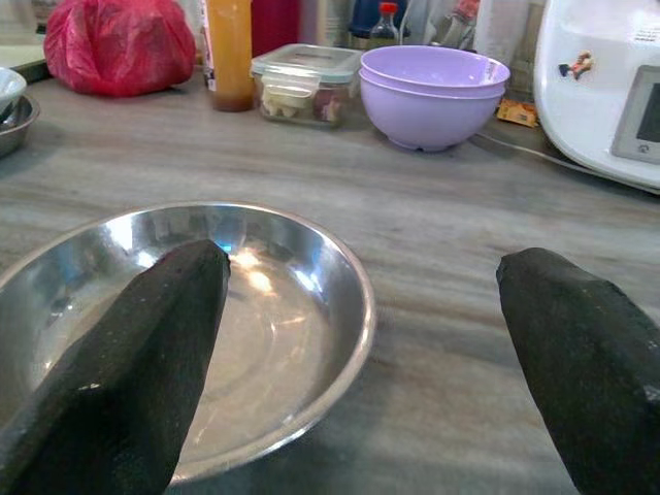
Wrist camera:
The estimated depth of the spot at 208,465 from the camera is 0.12 meters.
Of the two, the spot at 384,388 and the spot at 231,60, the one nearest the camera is the spot at 384,388.
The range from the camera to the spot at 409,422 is 0.17 meters.
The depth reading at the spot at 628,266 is 0.27 meters.
